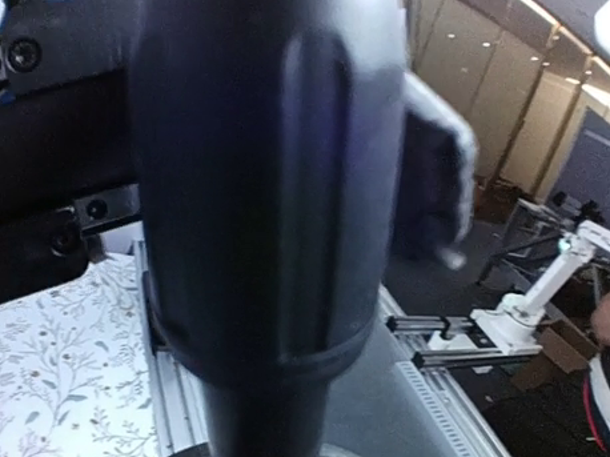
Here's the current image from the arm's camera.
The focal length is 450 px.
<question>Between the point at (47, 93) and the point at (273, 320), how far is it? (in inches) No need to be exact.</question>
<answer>That's roughly 3 in.</answer>
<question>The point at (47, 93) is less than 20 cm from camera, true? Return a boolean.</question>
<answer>True</answer>
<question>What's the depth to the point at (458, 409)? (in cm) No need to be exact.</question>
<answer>The depth is 76 cm.</answer>
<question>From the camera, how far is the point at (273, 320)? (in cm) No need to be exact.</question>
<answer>5 cm.</answer>
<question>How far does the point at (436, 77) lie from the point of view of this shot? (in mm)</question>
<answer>Somewhere near 3964 mm.</answer>
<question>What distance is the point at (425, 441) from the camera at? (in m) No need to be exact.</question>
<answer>It's roughly 0.65 m from the lens.</answer>
